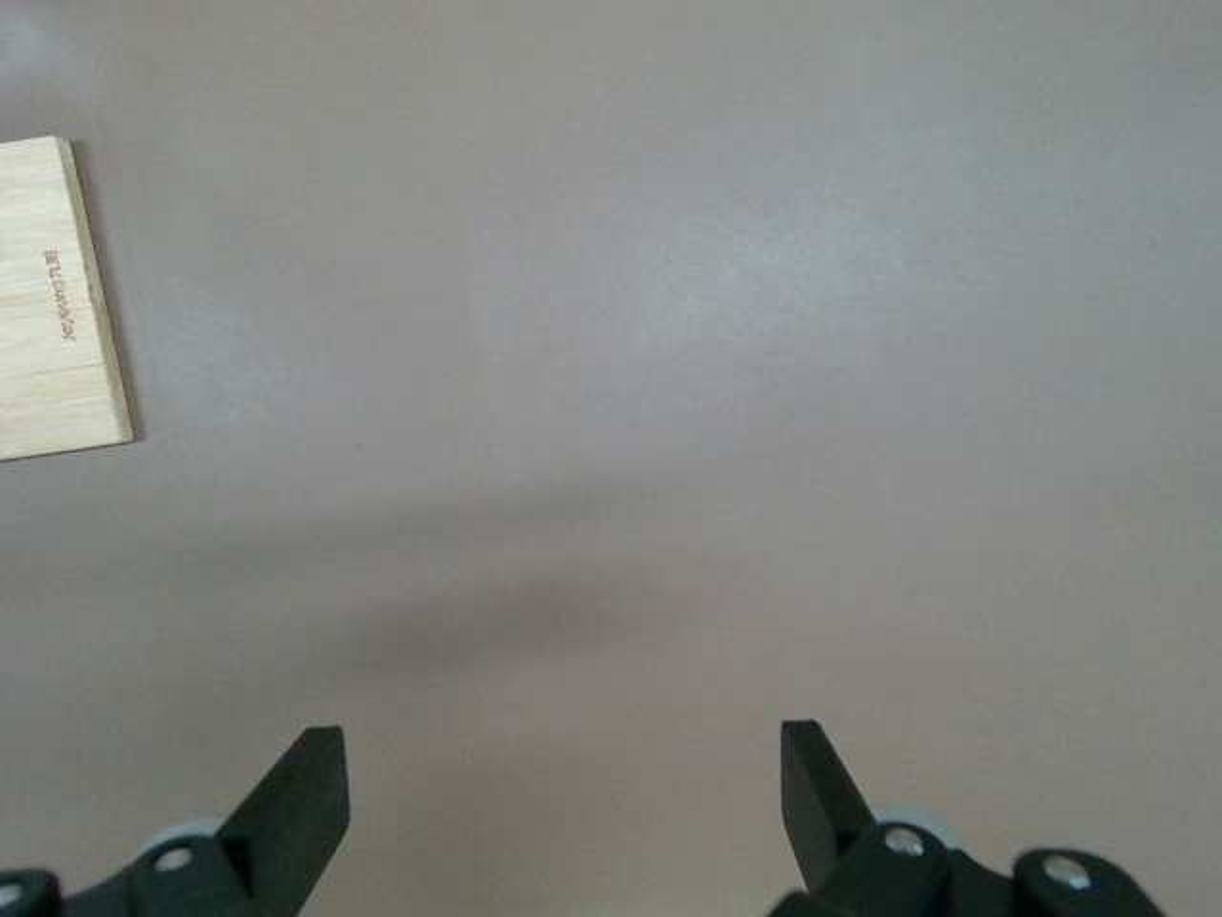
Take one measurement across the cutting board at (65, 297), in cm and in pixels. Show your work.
Real size: about 24.0 cm
Endpoints: (65, 142), (65, 449)
Size in the image = 449 - 142 = 307 px
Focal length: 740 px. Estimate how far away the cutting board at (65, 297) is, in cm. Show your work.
Distance = focal length * real size / size in the image = 740 * 24.0 / 307 = 57.9 cm
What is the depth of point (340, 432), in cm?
59.8
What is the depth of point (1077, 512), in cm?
58.3
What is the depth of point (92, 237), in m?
0.584
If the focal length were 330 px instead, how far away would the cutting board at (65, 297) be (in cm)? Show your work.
Distance = focal length * real size / size in the image = 330 * 24.0 / 307 = 25.8 cm
